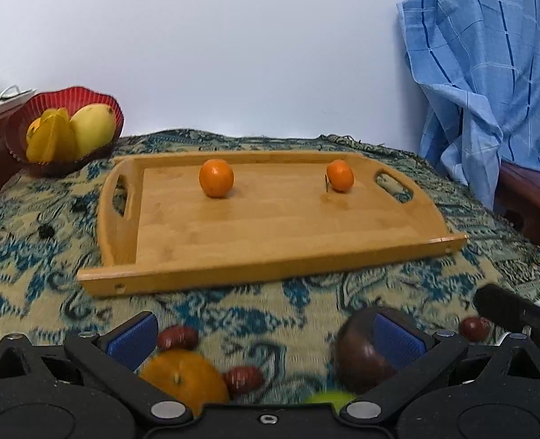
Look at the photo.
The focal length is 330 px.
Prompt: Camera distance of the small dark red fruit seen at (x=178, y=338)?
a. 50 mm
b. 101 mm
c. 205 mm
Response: c. 205 mm

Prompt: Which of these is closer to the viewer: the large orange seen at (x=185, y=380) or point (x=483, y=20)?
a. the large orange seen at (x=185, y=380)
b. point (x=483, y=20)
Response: a. the large orange seen at (x=185, y=380)

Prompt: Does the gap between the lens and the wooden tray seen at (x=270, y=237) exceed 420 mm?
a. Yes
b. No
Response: b. No

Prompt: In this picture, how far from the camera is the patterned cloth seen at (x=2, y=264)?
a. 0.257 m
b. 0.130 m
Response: a. 0.257 m

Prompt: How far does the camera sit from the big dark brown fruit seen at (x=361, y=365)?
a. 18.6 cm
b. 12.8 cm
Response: a. 18.6 cm

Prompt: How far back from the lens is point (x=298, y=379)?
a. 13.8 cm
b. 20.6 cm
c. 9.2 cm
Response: b. 20.6 cm

